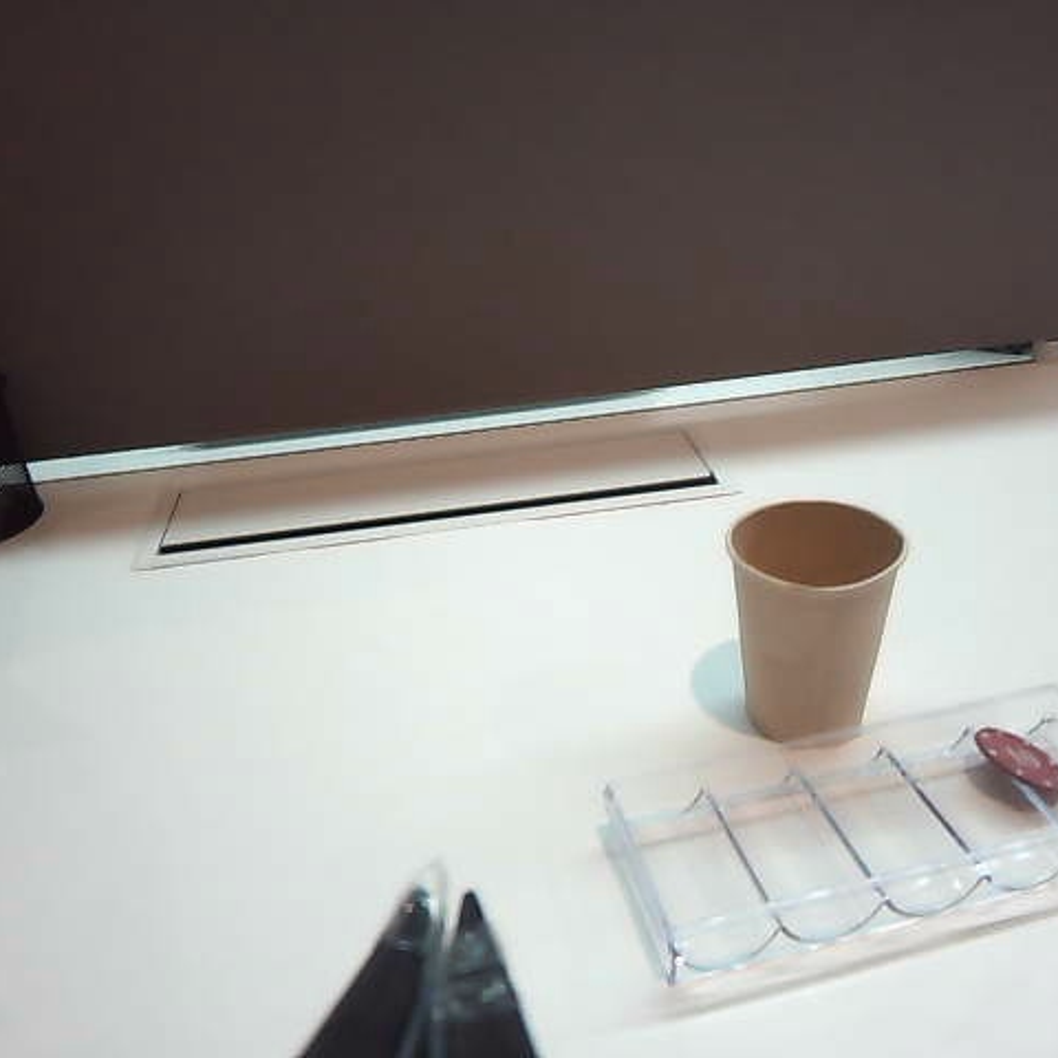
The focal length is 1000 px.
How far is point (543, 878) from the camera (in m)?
0.392
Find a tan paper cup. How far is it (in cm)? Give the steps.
Location: (814, 560)
Endpoints: (811, 501), (836, 727)
Apparent size = √((836 - 811)² + (727 - 501)²) = 227 px
Actual size ≈ 10.0 cm
Depth = focal length · actual size / apparent size = 1000 · 10.0 / 227 = 44.1 cm
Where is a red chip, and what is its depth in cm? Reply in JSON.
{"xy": [1010, 750], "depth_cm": 41.5}
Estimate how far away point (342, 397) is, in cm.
73.3
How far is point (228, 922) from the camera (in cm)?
38.4
